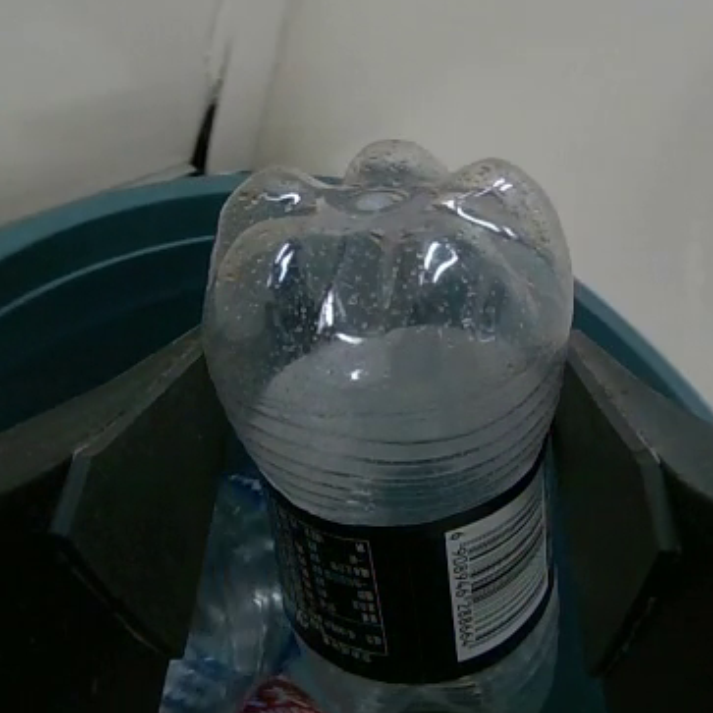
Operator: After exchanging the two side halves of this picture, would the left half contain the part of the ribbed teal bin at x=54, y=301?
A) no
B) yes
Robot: A
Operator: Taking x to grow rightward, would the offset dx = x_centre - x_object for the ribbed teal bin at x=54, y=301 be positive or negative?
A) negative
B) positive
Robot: B
